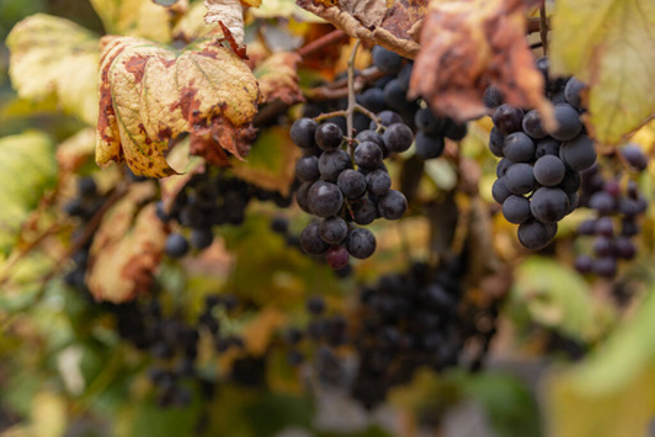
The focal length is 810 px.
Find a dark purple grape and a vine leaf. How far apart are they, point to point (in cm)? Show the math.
Dark purple grape: pixel (549, 204), depth ≈ 36.1 cm
Vine leaf: pixel (171, 101), depth ≈ 38.5 cm
Gap across the image ≈ 17.9 cm
Depth gap = 38.5 − 36.1 = 2.4 cm
Straight-line distance = √(gap across the image² + depth gap²) = √(17.9² + 2.4²) = 18.1 cm
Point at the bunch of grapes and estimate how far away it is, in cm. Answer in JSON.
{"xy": [539, 160], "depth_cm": 36.2}
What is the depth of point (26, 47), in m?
0.538
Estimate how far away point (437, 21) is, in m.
0.323
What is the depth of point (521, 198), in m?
0.373
